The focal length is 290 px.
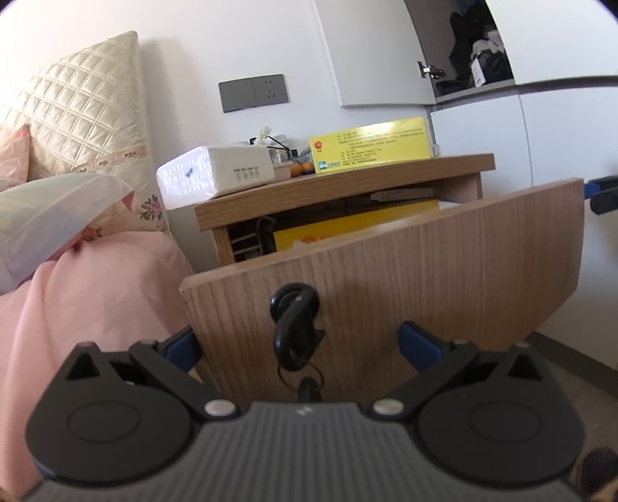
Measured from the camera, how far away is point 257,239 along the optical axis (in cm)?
32.3

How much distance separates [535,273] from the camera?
0.182m

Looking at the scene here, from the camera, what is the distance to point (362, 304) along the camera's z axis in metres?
0.135

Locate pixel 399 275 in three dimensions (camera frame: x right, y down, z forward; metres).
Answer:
(0.047, 0.010, 0.138)

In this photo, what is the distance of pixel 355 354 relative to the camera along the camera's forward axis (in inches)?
5.45

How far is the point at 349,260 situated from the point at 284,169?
15.36 inches

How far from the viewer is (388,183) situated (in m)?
0.294

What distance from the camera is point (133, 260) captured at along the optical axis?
28.9cm

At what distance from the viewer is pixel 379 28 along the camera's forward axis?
661 millimetres

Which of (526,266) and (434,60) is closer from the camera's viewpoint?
(526,266)

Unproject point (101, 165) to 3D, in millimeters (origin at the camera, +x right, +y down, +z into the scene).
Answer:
(-408, -181, 439)

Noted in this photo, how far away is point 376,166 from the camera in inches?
11.24

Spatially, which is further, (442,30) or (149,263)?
(442,30)

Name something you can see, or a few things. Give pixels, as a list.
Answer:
- black key (295, 328)

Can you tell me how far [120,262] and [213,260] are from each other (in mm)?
418

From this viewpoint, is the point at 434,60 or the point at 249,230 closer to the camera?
the point at 249,230

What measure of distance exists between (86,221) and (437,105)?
983 millimetres

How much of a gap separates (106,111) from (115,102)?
0.027 metres
